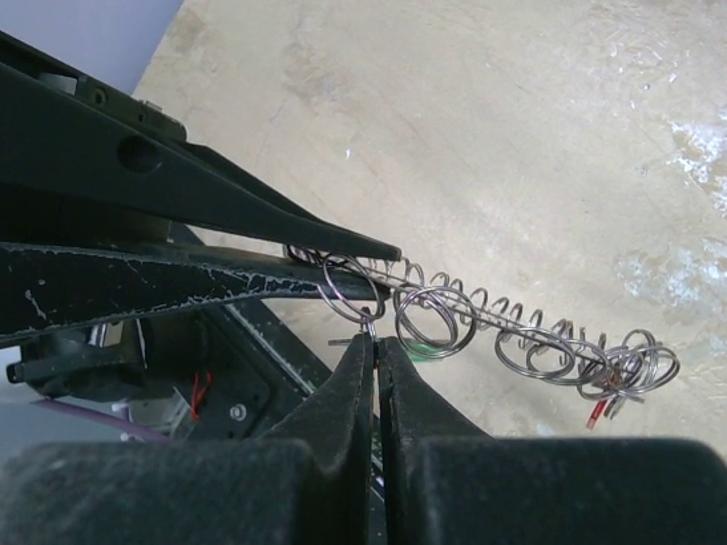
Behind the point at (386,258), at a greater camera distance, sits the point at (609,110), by 0.18 m.
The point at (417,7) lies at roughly 0.41 m from the camera.
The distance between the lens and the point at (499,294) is 0.35 m.
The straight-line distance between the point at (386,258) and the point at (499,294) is 0.21 m.
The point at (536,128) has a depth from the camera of 0.35 m.
